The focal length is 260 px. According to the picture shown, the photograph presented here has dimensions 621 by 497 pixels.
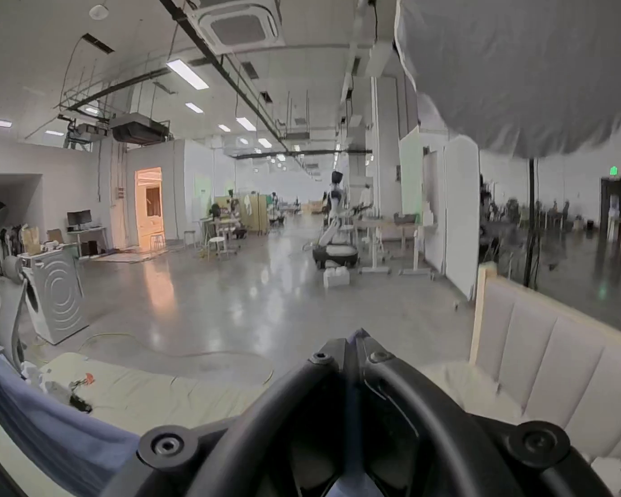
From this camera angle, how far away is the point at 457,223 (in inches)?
98.52

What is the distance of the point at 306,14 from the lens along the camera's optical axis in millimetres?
3777

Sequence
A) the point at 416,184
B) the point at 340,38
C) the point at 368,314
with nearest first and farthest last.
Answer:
the point at 368,314 < the point at 416,184 < the point at 340,38

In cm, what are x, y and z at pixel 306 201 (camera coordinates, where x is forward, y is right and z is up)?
(703.9, -12.8, 130.5)

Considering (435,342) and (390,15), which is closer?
(435,342)

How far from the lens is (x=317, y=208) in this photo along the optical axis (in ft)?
22.851

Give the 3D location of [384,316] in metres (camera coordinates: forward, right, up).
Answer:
(2.298, 0.685, -0.653)

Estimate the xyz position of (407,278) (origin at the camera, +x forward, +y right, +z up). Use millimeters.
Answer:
(3299, 1305, -420)

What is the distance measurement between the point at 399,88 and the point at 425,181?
3116 millimetres

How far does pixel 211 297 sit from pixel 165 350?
1.254m

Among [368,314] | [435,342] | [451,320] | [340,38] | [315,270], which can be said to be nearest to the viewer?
[435,342]

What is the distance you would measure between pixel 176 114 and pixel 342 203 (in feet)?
19.657

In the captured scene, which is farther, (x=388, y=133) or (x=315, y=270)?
(x=388, y=133)

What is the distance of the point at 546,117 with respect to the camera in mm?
468

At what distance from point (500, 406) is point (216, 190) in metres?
7.484

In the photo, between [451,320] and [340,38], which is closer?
[451,320]

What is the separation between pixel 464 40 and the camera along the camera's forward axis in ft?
1.480

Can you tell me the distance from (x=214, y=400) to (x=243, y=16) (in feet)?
10.967

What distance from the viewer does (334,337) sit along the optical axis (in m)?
2.061

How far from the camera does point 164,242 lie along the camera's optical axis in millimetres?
6418

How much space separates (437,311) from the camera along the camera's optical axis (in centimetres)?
221.0

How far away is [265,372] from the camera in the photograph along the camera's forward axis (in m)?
1.659

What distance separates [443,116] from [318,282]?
2.962 meters
